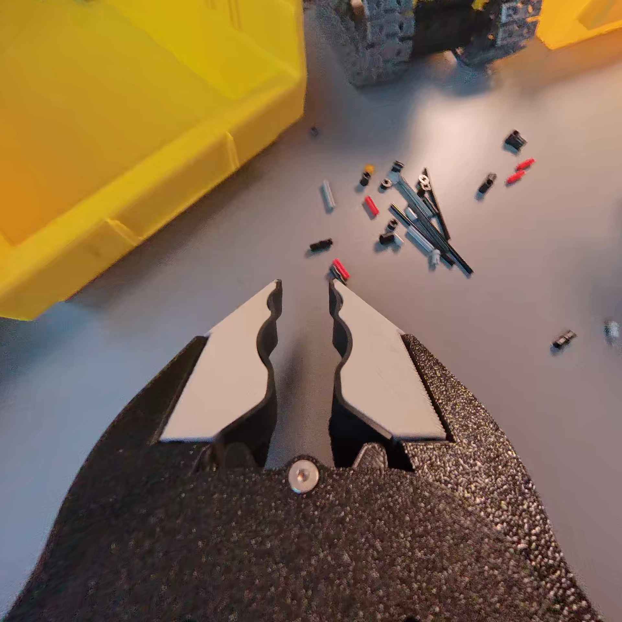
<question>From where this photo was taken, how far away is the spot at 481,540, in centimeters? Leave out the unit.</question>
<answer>4</answer>
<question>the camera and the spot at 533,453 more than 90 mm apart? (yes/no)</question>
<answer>Yes</answer>
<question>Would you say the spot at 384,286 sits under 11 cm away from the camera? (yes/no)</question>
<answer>No</answer>
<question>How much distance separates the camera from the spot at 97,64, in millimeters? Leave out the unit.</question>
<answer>211</answer>
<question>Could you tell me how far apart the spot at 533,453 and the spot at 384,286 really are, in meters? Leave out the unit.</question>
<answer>0.14</answer>
